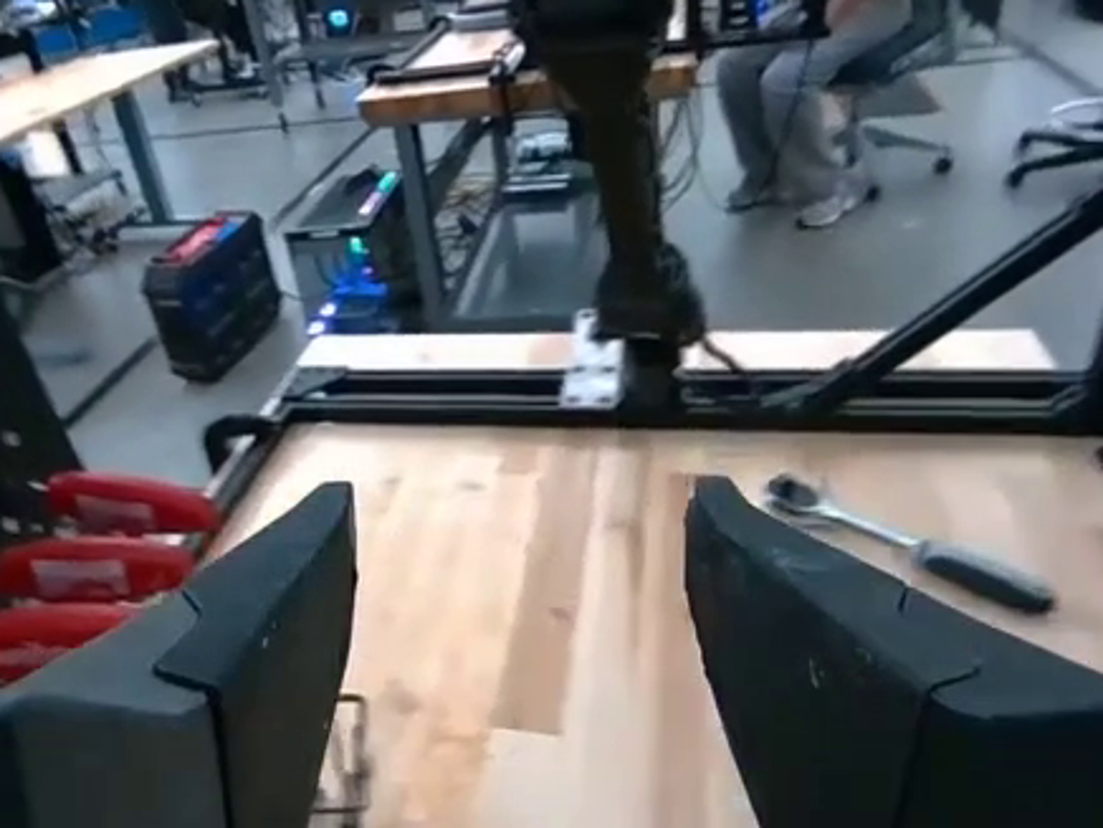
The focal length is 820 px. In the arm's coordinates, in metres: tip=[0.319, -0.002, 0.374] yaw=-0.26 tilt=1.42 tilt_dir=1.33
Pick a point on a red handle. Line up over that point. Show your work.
Red handle: at (132, 505)
Spot straight below the gripper: below the image
Offset right in the image ≈ -0.156 m
Offset up in the image ≈ 0.178 m
Image right, in the arm's axes = (cos(yaw), sin(yaw)) = (cos(-0.26), sin(-0.26)) = (0.966, -0.257)
Image up, in the arm's axes = (-sin(yaw), cos(yaw)) = (0.257, 0.966)
Move = offset right × image right + offset up × image up = -0.156 × (0.966, -0.257) + 0.178 × (0.257, 0.966) = (-0.105, 0.212) m
Target = tip + move = (0.319, -0.002) + (-0.105, 0.212) = (0.214, 0.210) m
Length of the move = √((-0.105)² + 0.212²) = 0.237 m
Already lined up (within 0.02 m)? 0.237 ≥ 0.02, so no
